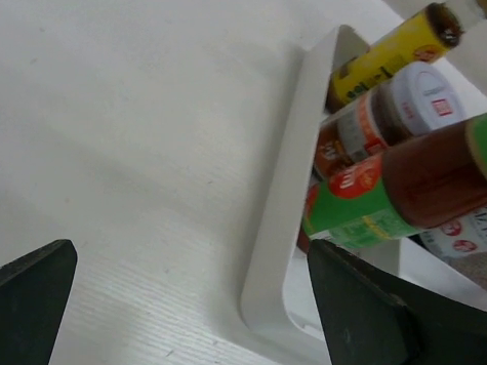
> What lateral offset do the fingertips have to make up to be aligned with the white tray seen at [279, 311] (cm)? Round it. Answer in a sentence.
Measured left/right from the fingertips, the white tray seen at [279, 311] sits 5 cm to the right.
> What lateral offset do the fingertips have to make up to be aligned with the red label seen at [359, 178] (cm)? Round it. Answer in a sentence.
Measured left/right from the fingertips, the red label seen at [359, 178] sits 10 cm to the right.
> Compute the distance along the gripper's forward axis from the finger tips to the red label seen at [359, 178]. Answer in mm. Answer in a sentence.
To be level with the red label seen at [359, 178], the gripper must still advance 80 mm.
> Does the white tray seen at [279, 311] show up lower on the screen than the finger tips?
Yes.
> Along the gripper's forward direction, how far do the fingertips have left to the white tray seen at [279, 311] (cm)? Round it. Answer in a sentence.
Depth-wise, along the approach, the white tray seen at [279, 311] lies in front of the fingers by 1 cm.
